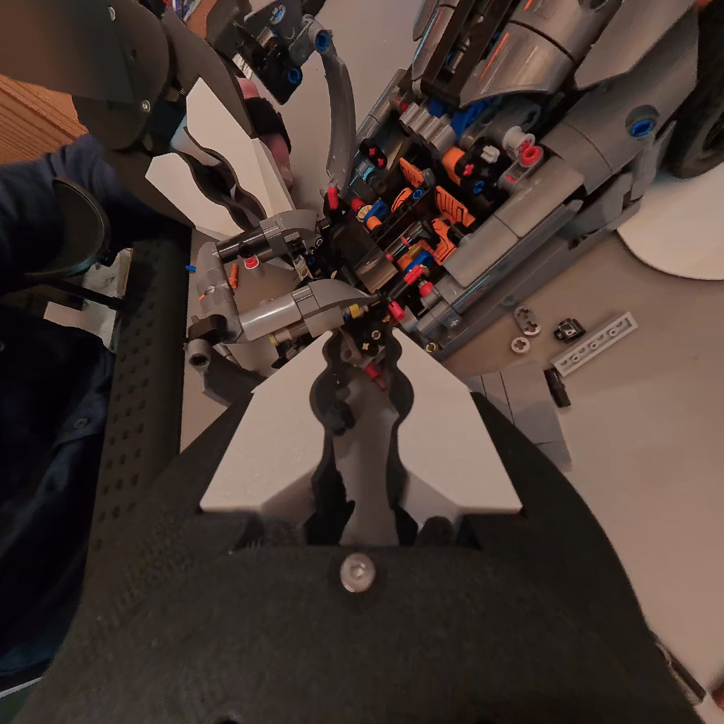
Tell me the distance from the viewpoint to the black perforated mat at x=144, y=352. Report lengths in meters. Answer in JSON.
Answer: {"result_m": 0.298}
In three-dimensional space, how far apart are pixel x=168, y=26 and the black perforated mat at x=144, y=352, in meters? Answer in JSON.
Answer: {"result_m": 0.244}
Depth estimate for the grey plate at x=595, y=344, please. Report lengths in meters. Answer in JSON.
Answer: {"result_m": 0.123}
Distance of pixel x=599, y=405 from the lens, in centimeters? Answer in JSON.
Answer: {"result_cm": 12.0}
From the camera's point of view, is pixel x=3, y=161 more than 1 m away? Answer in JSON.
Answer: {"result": false}
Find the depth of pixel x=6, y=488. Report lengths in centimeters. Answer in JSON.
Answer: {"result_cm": 26.2}
